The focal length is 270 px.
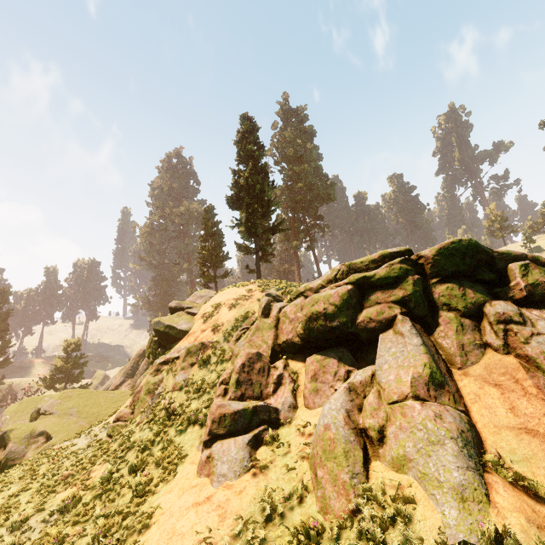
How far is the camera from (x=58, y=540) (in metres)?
8.02

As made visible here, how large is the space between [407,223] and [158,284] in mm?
71356

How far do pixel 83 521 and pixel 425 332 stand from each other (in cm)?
1218

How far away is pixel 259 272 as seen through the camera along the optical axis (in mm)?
23344

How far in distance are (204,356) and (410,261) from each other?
10423mm

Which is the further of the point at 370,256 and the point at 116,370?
the point at 116,370

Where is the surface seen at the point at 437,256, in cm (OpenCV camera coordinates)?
(532, -51, 880)

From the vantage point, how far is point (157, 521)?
22.6 ft

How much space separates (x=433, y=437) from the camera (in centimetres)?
514

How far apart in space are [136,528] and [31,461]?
41.0ft

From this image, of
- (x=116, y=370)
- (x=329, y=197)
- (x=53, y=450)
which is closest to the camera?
(x=53, y=450)

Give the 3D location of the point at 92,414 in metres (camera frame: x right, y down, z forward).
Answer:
(-13.23, 10.41, 20.02)

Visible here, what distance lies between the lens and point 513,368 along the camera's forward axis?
666 cm

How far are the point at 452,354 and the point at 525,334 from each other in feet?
5.53

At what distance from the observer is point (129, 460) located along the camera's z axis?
10.5m

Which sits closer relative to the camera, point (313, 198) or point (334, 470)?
point (334, 470)

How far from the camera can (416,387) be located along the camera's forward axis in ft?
20.9

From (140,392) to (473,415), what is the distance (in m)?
15.5

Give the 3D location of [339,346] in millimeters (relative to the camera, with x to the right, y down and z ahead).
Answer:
(2513, 2769, 10242)

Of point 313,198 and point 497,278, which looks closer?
point 497,278

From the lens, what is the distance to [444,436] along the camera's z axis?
508 centimetres

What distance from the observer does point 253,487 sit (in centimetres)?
654

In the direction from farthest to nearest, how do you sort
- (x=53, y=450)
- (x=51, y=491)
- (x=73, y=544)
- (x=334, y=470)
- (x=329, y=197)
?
1. (x=329, y=197)
2. (x=53, y=450)
3. (x=51, y=491)
4. (x=73, y=544)
5. (x=334, y=470)
